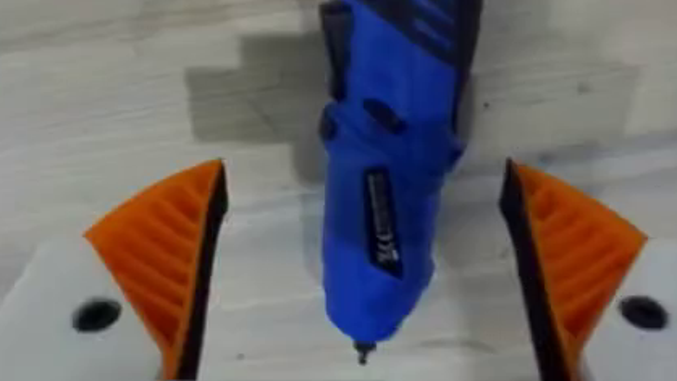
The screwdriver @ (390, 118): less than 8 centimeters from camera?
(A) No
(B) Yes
(A)
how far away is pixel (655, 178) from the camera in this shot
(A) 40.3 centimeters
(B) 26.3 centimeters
(B)
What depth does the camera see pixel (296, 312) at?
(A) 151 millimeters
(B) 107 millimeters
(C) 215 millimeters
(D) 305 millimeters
(D)
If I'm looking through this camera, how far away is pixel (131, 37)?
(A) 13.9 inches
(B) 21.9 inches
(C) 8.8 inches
(C)
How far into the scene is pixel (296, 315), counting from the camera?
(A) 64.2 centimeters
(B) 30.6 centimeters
(B)
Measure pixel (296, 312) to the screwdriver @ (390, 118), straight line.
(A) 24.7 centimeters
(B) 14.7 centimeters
(B)
